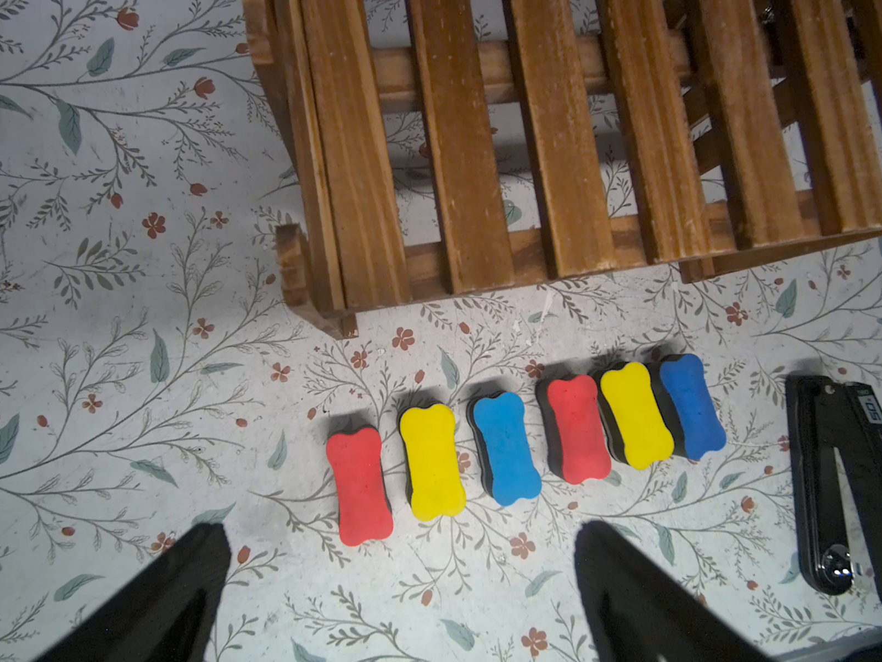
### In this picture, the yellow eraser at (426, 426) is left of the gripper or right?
right

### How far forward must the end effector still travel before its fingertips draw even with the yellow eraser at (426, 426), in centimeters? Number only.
14

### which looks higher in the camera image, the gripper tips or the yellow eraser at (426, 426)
the yellow eraser at (426, 426)

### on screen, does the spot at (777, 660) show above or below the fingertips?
below

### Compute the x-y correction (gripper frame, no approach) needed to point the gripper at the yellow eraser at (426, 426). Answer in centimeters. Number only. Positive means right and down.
(+2, +8)

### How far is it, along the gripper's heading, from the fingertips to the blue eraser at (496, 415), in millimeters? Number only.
145

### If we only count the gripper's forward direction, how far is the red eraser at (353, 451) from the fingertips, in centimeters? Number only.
13

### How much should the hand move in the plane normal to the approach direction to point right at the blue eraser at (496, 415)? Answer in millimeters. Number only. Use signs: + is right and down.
(+71, +78)

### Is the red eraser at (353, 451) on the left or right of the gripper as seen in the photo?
left

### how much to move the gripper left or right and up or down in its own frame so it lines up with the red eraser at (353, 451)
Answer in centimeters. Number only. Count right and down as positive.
(-3, +9)

